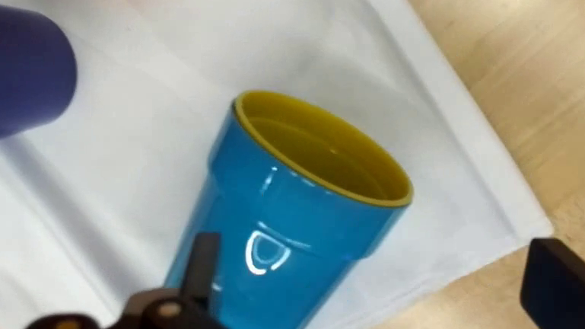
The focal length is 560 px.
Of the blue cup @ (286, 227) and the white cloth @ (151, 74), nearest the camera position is the blue cup.
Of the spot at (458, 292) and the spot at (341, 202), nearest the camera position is the spot at (341, 202).
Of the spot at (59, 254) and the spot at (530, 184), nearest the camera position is the spot at (530, 184).
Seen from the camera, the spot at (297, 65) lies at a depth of 29 centimeters.
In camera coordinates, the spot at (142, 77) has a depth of 31 centimeters.
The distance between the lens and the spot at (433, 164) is 28 centimeters.
